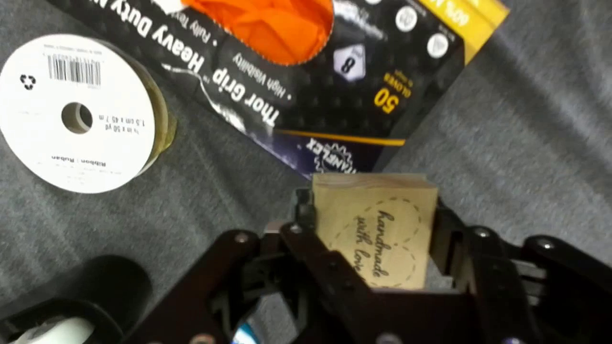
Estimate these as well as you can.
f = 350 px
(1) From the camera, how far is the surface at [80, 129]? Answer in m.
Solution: Around 0.226 m
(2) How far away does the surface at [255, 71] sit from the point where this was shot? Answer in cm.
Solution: Around 17.8 cm
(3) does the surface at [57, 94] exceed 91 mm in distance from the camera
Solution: Yes
